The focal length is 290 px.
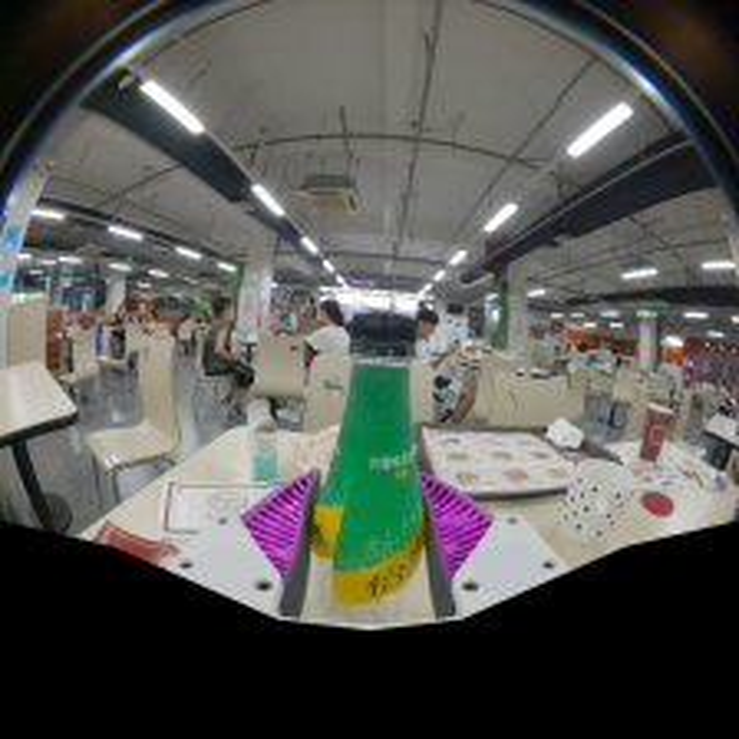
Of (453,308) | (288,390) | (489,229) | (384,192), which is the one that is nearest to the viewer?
(288,390)

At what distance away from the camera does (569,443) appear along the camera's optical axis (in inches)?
19.43

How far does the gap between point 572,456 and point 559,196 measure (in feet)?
16.794

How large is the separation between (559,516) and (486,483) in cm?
12.7

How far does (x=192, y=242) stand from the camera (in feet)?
19.737

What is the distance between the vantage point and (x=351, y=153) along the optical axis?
3479 millimetres

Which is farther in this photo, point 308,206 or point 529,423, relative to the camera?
point 308,206

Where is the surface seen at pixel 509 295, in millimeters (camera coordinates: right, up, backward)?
(3601, 1893, -6732)

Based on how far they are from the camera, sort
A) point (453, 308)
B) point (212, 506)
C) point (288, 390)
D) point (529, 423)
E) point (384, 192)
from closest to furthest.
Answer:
point (212, 506)
point (529, 423)
point (288, 390)
point (384, 192)
point (453, 308)

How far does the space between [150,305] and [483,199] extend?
330.65 inches

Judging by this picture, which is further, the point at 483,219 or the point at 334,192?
the point at 483,219

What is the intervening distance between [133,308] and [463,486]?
890.4cm

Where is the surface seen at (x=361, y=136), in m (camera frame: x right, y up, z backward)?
(-0.135, 3.095, -2.916)

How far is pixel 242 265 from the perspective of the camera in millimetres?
6794

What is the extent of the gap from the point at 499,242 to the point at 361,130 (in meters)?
4.563

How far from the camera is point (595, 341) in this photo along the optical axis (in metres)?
6.557

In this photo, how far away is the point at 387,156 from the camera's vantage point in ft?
11.308

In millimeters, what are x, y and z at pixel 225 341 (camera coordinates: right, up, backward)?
(-1338, 244, -2412)

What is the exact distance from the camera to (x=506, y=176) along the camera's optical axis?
3.299 metres

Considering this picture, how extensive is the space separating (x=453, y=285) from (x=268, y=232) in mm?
5330

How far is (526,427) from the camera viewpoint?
62.4 cm

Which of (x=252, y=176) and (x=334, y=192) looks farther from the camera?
(x=334, y=192)

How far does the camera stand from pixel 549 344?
6304mm
